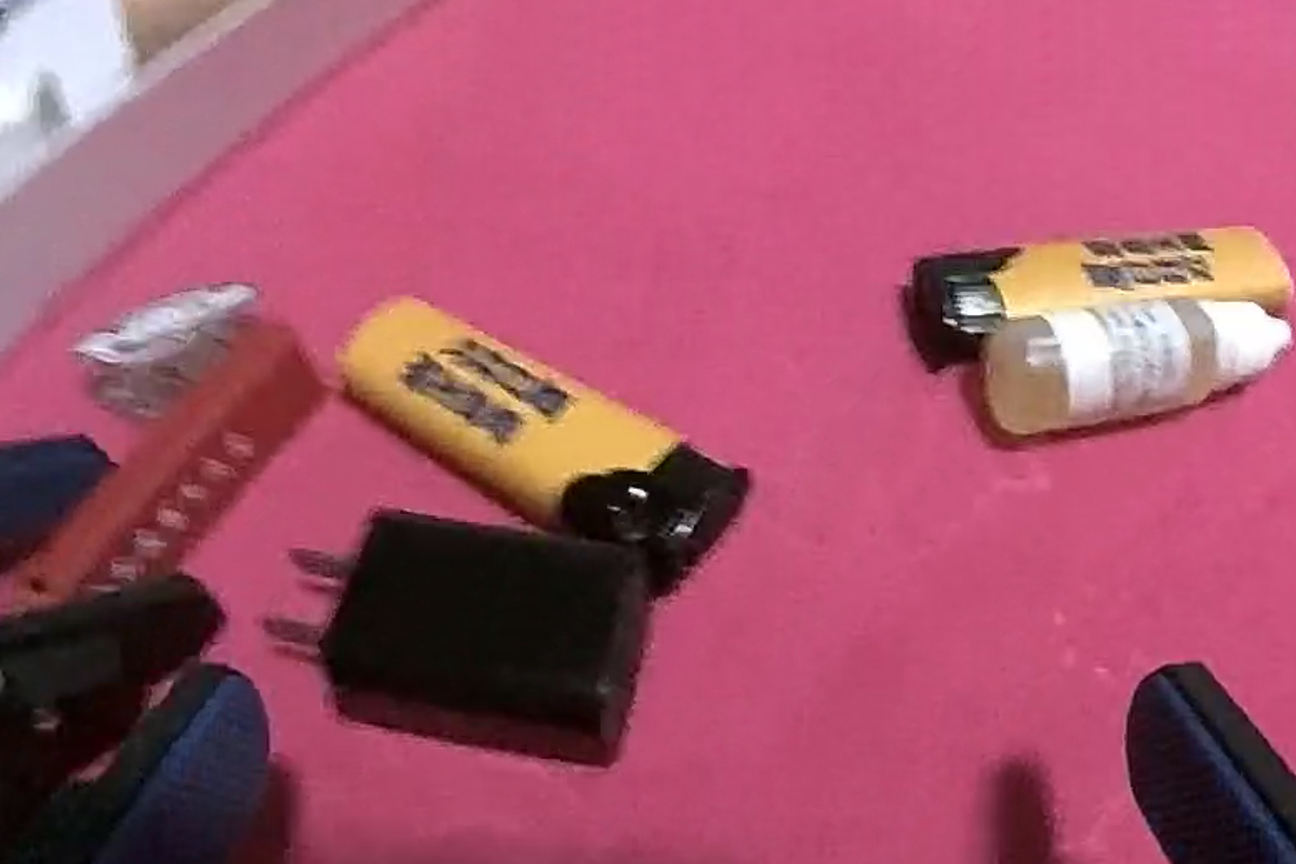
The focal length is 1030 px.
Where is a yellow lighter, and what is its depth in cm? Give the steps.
Pixel: (544, 441)
Edges: (503, 499), (568, 377)
Apparent size = √((568 - 503)² + (499 - 377)²) = 138 px
Physical size ≈ 2.3 cm
Depth = focal length × physical size / apparent size = 1030 × 2.3 / 138 = 17.2 cm
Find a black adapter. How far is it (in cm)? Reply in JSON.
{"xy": [461, 629], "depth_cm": 13.4}
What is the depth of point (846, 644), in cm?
15.2
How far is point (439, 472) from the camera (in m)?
0.179
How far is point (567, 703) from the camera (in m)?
0.128
